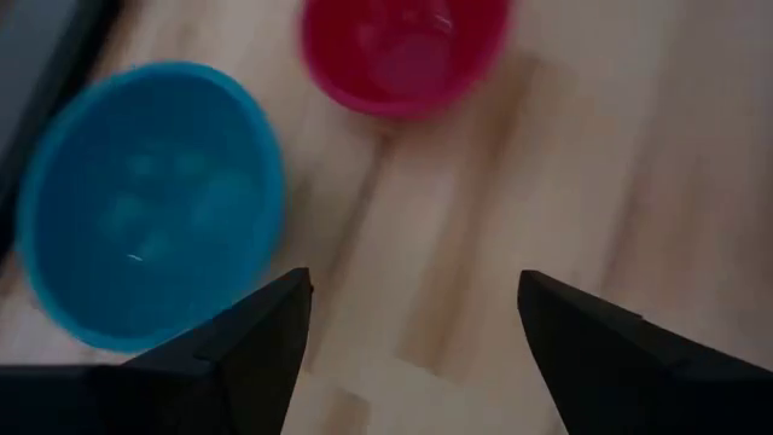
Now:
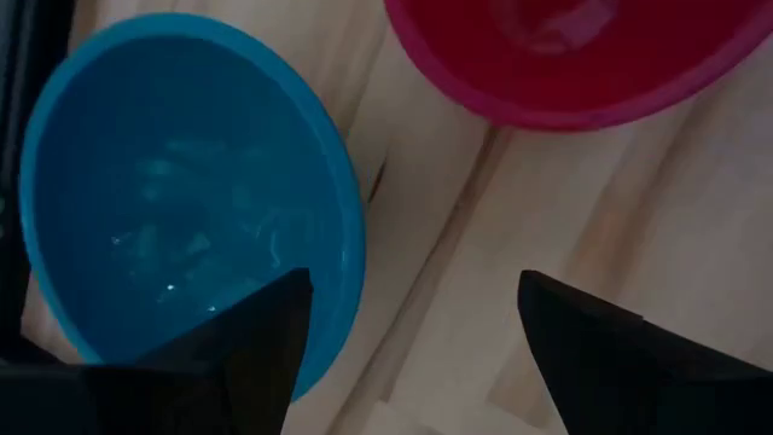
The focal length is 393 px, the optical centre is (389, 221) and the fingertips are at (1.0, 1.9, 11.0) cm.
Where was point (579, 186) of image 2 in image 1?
[439, 184]
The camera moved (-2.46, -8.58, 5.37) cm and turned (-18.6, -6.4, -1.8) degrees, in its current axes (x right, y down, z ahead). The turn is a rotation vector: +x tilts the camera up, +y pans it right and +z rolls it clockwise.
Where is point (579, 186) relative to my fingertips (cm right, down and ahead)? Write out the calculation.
Match in image 1: (439, 184)
Lens distortion: small
Without the rotation = (439, 184) rotated by (18.6, 6.4, 1.8) degrees = (495, 46)
Disparity in y = 46 − 186 = -140 px
Pixels from centre = 46 − 221 = -175 px
Depth = (focal length × move down − pixels from centre × move ahead) / disparity = (393 × (-8.58) − (-175) × 5.37) / (-140) = (-3371.94 − (-939.75)) / (-140) = -2432.19 / (-140) = 17.4 cm
Right of the camera = (x − centre x) × depth / focal length = (579 − 389) × 17.4 / 393 = 8.4 cm
Down from the camera = (y − centre y) × depth / focal length = (186 − 221) × 17.4 / 393 = -1.5 cm
From the fingertips = (right, down, depth) − fingertips = (8.4, -1.5, 17.4) − (1.0, 1.9, 11.0) = (7.4, -3.4, 6.4) cm
If I closed now, would that point be between the fingertips? no
